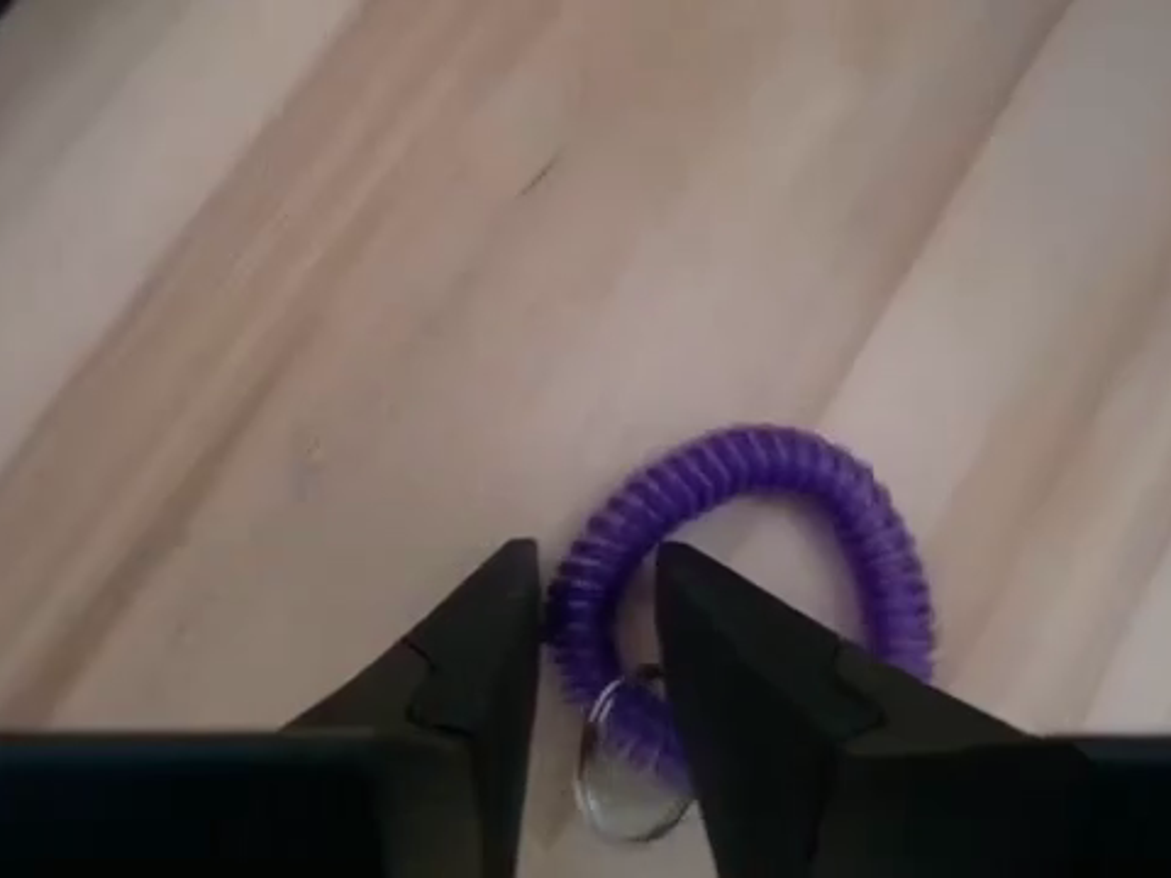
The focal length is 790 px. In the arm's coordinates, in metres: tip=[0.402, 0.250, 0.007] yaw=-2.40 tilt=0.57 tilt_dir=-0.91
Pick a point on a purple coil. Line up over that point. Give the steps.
Purple coil: at (735, 462)
Going straight down, the gripper lands at: (601, 583)
Offset right in the picture ≈ 0.018 m
Offset up in the picture ≈ 0.016 m
Picture right, in the arm's axes = (cos(yaw), sin(yaw)) = (cos(-2.40), sin(-2.40)) = (-0.737, -0.675)
Picture up, in the arm's axes = (-sin(yaw), cos(yaw)) = (0.675, -0.737)
Move = offset right × picture right + offset up × picture up = 0.018 × (-0.737, -0.675) + 0.016 × (0.675, -0.737) = (-0.002, -0.024) m
Target = tip + move = (0.402, 0.250) + (-0.002, -0.024) = (0.400, 0.226) m
Distance to move = √((-0.002)² + (-0.024)²) = 0.024 m
Lined up already (within 0.02 m)? 0.024 ≥ 0.02, so no
